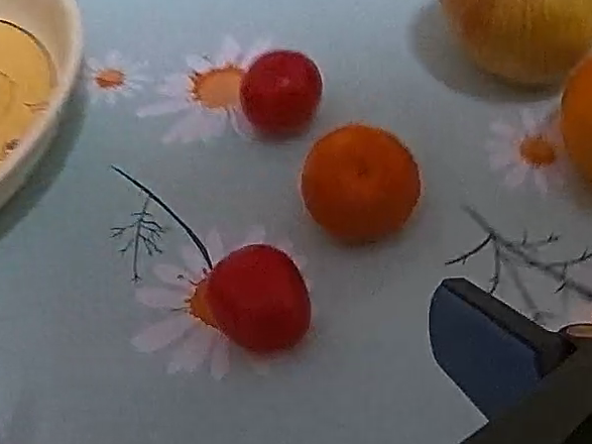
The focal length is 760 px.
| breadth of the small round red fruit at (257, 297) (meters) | 0.03 |
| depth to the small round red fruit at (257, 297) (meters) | 0.22 |
